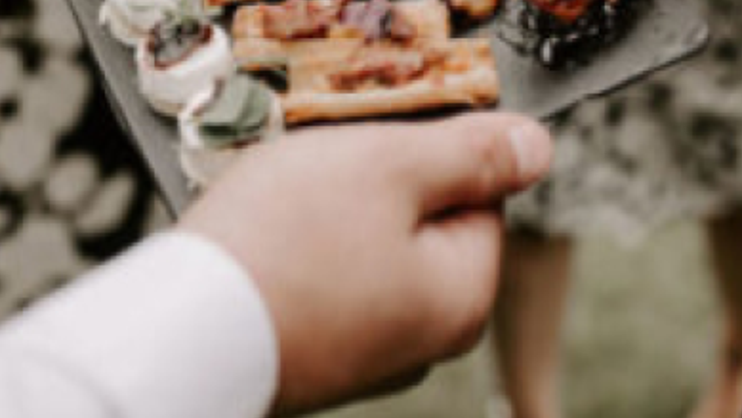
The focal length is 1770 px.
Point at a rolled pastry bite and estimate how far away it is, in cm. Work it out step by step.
Position in the image: (332, 27)
Edge pixels: (233, 37), (449, 14)
Size in the image = √((449 − 233)² + (37 − 14)²) = 217 px
Actual size ≈ 9.3 cm
Distance = focal length × actual size / size in the image = 1770 × 9.3 / 217 = 75.9 cm
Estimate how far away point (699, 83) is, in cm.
90.0
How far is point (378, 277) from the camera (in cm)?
55.8
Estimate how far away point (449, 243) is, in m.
0.585
